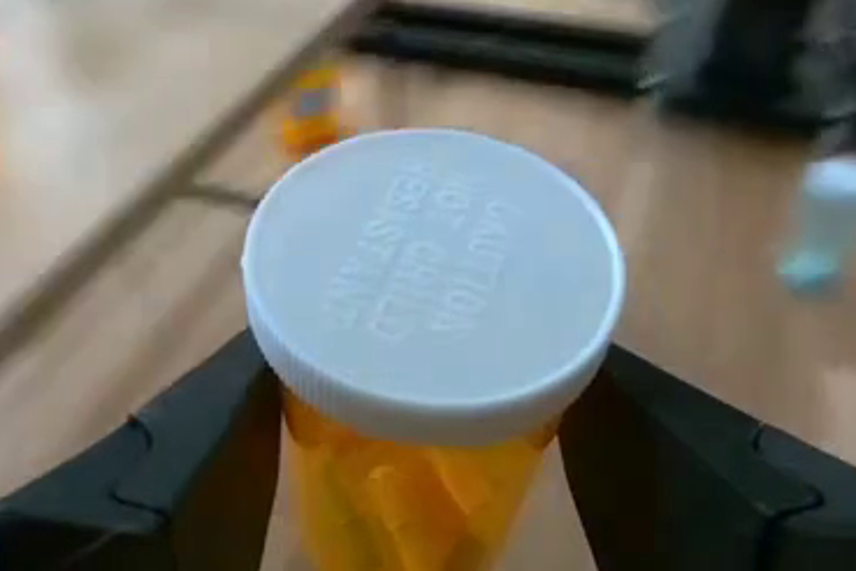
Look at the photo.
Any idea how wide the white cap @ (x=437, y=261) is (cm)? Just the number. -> 4
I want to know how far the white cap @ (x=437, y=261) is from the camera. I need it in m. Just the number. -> 0.09
